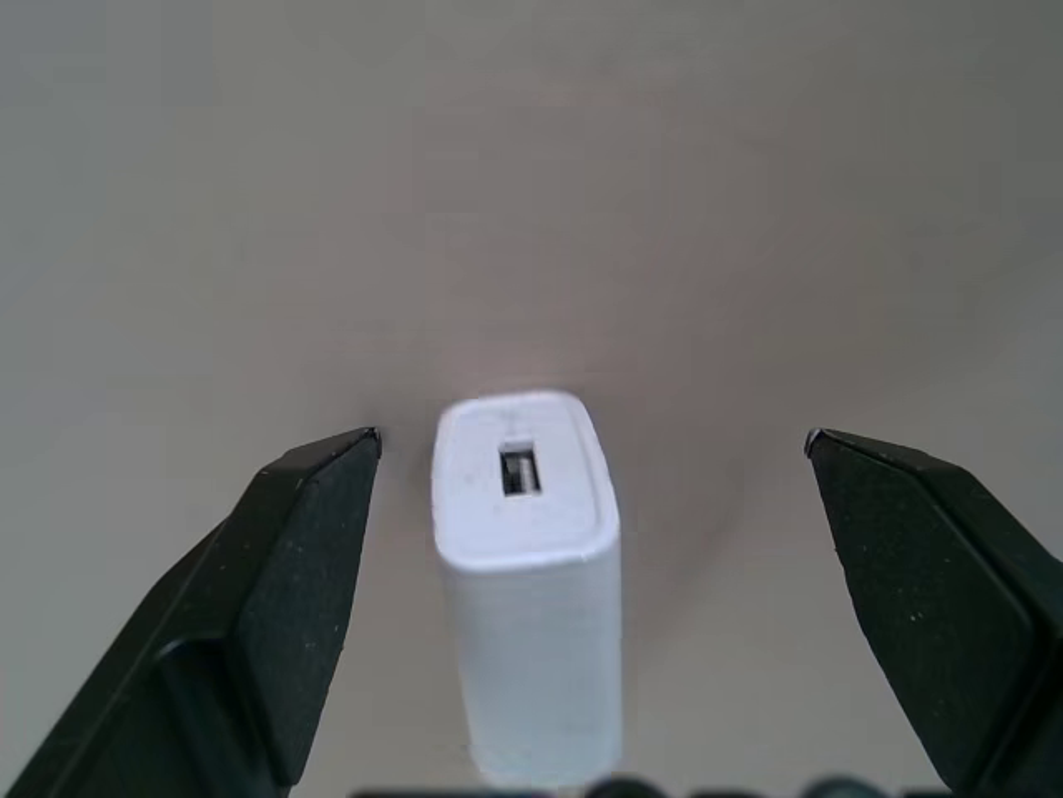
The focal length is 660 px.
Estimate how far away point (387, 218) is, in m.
0.098
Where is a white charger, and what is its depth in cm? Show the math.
Pixel: (527, 581)
Edges: (450, 600), (620, 582)
Size in the image = √((620 − 450)² + (600 − 582)²) = 171 px
Physical size ≈ 2.3 cm
Depth = focal length × physical size ÷ size in the image = 660 × 2.3 ÷ 171 = 8.9 cm
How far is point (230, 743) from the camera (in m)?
0.062
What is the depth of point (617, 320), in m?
0.108
